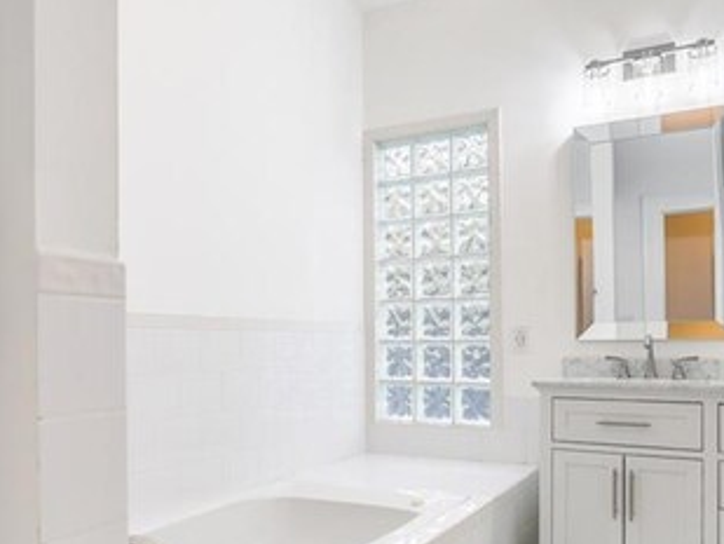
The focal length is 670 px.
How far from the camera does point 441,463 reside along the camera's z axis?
3.00 meters

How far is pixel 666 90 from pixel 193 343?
215 cm

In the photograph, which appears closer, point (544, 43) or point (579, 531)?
point (579, 531)

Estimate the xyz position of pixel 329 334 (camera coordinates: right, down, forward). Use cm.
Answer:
(-14, 30, 310)

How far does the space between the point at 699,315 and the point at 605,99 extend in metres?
1.01

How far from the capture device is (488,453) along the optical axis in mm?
2985

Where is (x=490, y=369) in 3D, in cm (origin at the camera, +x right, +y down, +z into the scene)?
(60, 46, 305)

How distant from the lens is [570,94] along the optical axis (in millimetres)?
2999

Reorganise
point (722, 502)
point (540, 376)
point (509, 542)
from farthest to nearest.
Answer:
1. point (540, 376)
2. point (509, 542)
3. point (722, 502)

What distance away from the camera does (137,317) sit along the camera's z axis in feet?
7.02

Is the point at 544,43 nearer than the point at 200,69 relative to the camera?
No

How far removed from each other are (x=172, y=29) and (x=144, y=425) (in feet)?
4.31

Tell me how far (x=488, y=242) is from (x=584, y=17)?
1050 millimetres

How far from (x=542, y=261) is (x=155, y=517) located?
1.90m

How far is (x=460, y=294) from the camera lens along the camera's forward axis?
3.18m

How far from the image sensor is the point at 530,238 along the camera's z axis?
302cm

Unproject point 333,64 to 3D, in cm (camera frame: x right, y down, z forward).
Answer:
(-12, -96, 329)

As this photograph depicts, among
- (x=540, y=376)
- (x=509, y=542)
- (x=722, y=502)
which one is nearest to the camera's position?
(x=722, y=502)

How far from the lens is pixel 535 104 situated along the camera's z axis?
3069 millimetres

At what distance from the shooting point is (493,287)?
10.1 feet

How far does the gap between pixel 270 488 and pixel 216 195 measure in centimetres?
112

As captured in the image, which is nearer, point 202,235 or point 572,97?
point 202,235

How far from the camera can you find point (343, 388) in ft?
10.4
